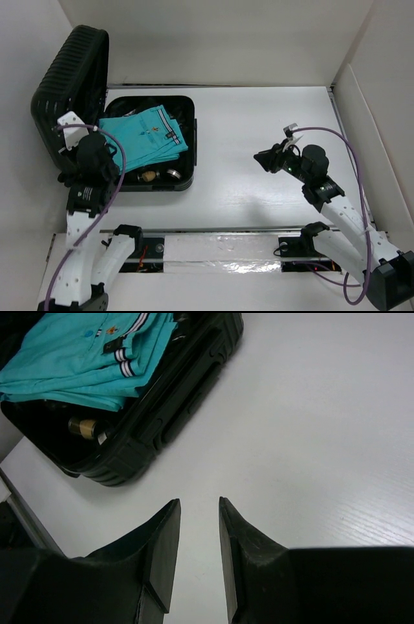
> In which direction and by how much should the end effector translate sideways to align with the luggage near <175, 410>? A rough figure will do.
left: 45 mm
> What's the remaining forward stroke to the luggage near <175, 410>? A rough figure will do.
approximately 246 mm
